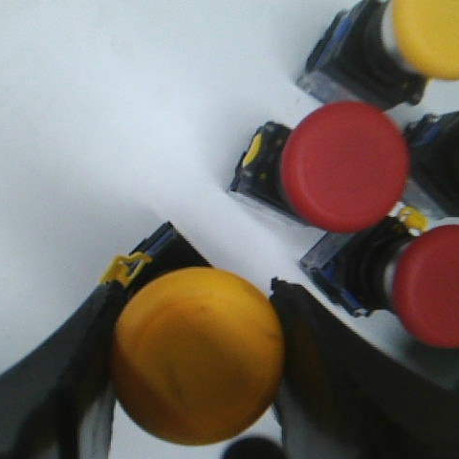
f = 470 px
1. how wide would u say the red button located at (345, 155) is
A. 0.04m
B. 0.02m
A
2. Which is farther from the spot the photo was taken from, the yellow button located at (197, 353) or the red button located at (345, 155)?
A. the yellow button
B. the red button
B
3. The yellow button located at (197, 353) to the red button located at (345, 155), how far?
A. 0.04m
B. 0.07m
C. 0.14m
B
